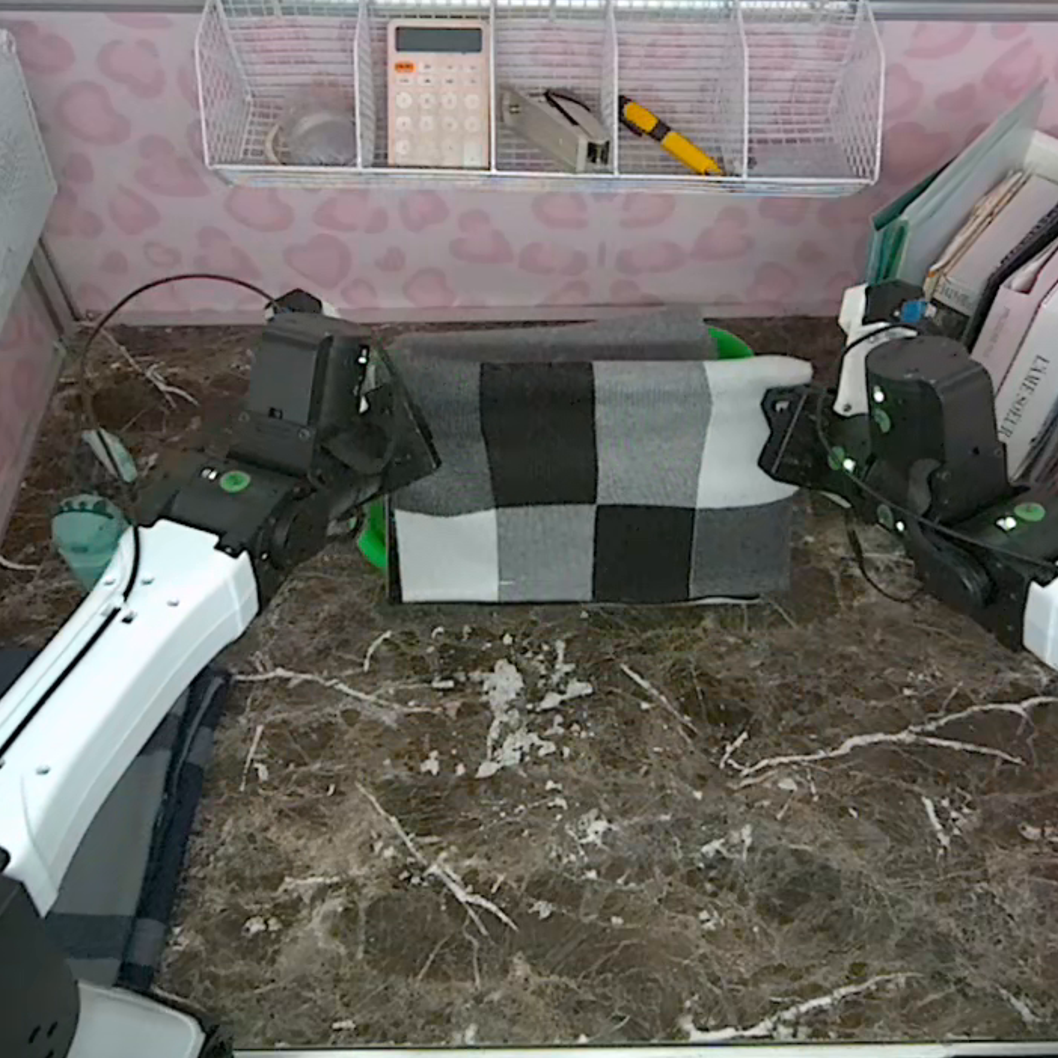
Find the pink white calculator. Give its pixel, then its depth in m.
(425, 125), 0.970 m
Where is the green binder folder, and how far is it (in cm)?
(921, 219), 86.0 cm
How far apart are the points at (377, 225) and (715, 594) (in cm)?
54.0
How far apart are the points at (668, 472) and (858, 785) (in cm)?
30.8
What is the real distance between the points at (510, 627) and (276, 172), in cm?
45.0
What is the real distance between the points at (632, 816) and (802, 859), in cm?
13.3
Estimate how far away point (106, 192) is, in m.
1.160
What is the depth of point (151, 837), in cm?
85.3
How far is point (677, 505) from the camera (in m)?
0.846
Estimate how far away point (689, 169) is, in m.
0.988
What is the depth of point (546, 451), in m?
0.839
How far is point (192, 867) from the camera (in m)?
0.863
